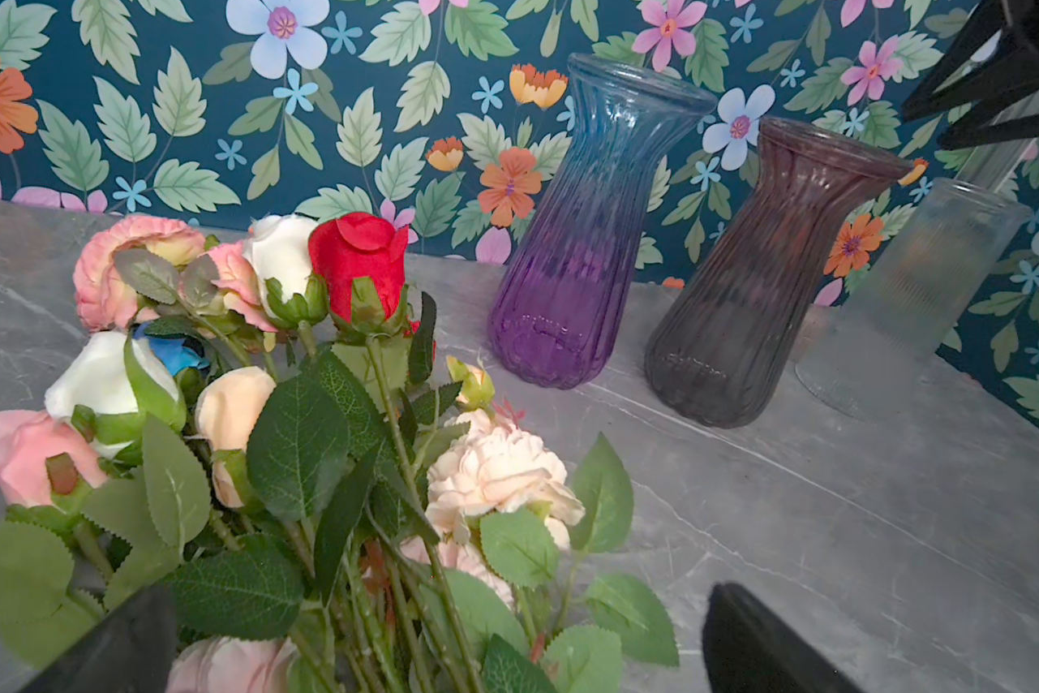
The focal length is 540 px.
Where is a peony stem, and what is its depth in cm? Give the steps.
Position in the image: (93, 555)
Edge pixels: (77, 523), (109, 582)
Apparent span = sqrt((109 - 77)^2 + (582 - 523)^2) = 67 px
Physical span ≈ 3.0 cm
Depth = focal length * physical span / apparent span = 540 * 3.0 / 67 = 24.2 cm
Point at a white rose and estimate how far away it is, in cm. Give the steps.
Position in the image: (500, 471)
Edge pixels: (436, 461), (572, 524)
Apparent span = sqrt((572 - 436)^2 + (524 - 461)^2) = 150 px
Physical span ≈ 7.1 cm
Depth = focal length * physical span / apparent span = 540 * 7.1 / 150 = 25.6 cm
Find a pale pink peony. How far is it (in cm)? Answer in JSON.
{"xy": [105, 298], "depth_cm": 28.8}
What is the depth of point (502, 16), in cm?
51.3
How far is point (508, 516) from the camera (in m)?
0.24
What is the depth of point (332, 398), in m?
0.24
